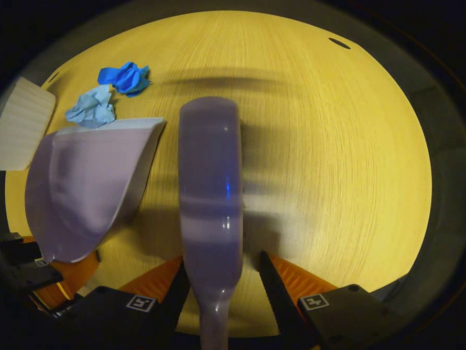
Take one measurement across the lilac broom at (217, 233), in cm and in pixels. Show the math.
Real span ≈ 3.5 cm
Endpoints: (181, 235), (242, 233)
Span in the image = √((242 − 181)² + (235 − 233)²) = 61 px
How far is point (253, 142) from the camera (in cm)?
13.0
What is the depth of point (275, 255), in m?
0.13
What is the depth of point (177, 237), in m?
0.14
